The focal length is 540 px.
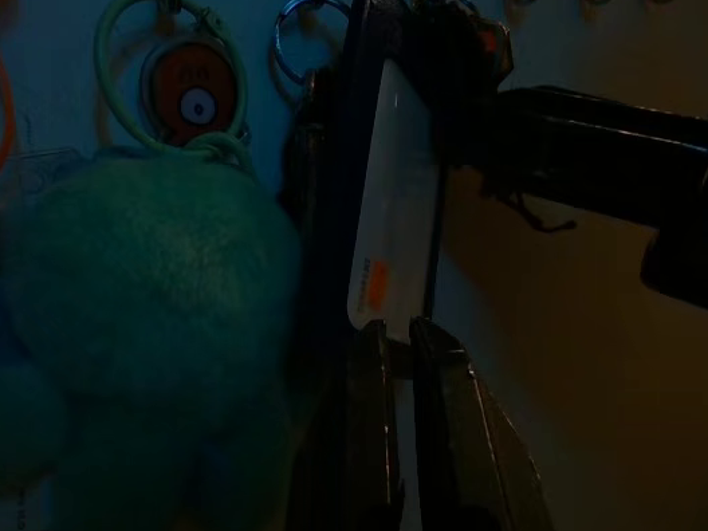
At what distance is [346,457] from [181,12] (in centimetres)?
12.3

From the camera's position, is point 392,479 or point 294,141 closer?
point 392,479

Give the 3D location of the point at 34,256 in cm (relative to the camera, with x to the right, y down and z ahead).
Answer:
(-6.5, -0.2, 10.9)

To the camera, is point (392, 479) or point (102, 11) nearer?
point (392, 479)

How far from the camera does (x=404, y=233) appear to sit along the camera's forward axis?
0.17m

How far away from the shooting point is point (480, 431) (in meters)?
0.08

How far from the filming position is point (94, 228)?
10.8 centimetres

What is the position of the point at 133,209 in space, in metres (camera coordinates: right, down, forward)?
(-0.045, -0.011, 0.110)

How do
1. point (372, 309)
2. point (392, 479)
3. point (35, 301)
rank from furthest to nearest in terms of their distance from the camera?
1. point (372, 309)
2. point (35, 301)
3. point (392, 479)

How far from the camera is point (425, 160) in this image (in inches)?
7.06

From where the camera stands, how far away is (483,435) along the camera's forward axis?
7.5 centimetres

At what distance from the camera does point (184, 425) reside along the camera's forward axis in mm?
121

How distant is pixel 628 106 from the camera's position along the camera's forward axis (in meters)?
0.15

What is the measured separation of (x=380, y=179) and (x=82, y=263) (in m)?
0.08

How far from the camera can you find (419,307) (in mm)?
188

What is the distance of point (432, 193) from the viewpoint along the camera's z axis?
187 mm

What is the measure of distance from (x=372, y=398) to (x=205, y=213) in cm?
6.0

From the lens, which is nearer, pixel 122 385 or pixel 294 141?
pixel 122 385

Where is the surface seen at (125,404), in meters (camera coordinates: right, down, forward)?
(-0.049, 0.030, 0.114)

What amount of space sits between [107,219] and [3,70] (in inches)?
1.88

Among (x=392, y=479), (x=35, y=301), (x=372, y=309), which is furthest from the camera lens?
(x=372, y=309)
